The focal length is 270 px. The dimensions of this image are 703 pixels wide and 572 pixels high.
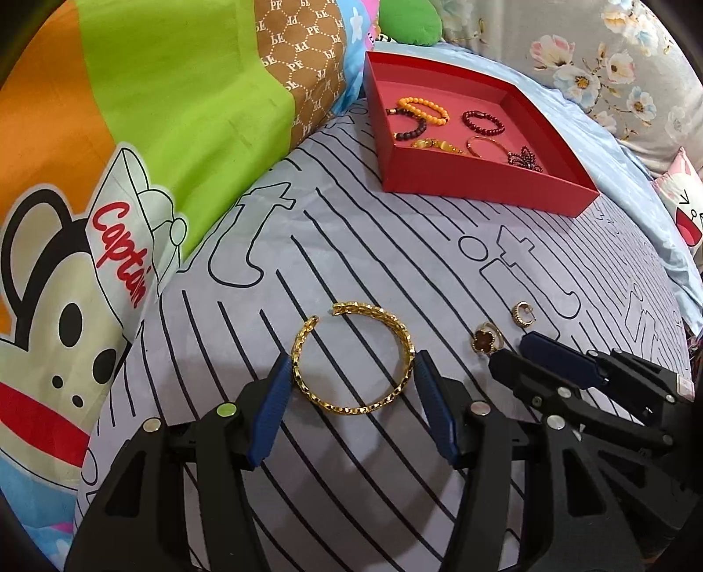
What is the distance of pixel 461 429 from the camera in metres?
0.069

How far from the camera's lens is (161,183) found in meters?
0.135

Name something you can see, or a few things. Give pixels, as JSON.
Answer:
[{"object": "gold bangle", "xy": [353, 359]}]

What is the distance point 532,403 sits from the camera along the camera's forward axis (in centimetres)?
9.3

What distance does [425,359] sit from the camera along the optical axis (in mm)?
109

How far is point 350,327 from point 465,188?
15.2 cm

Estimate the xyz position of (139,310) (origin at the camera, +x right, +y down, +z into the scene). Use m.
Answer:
(-0.141, 0.016, 0.140)

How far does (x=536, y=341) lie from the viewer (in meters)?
0.131

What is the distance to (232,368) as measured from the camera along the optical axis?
12.0 centimetres

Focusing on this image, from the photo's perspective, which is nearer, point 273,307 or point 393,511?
point 393,511

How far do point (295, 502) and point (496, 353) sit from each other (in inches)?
4.84

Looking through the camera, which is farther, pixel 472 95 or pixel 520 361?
pixel 472 95

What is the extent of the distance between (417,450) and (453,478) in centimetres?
2.6

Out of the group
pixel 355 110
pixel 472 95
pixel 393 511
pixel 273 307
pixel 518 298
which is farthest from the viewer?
pixel 472 95

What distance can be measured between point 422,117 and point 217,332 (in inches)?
11.49

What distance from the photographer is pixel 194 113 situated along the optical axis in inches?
5.54

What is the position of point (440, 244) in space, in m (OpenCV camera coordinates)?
(0.061, -0.029, 0.177)

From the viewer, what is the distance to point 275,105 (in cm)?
18.2
